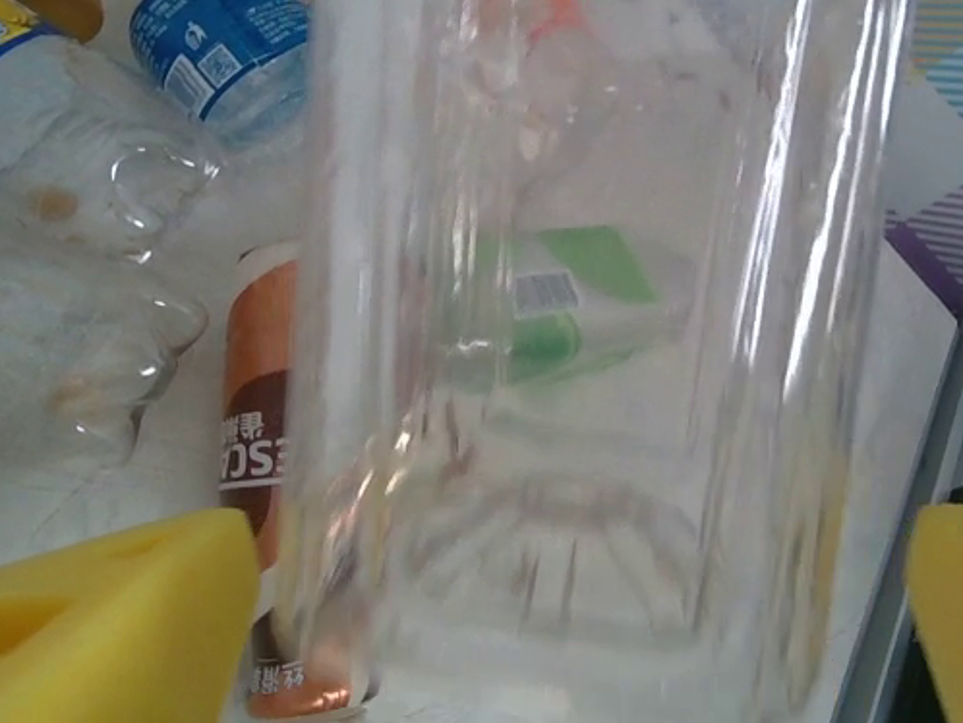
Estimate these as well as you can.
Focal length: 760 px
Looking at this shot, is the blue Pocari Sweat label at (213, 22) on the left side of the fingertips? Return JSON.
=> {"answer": true}
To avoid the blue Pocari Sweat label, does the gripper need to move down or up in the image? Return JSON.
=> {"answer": "down"}
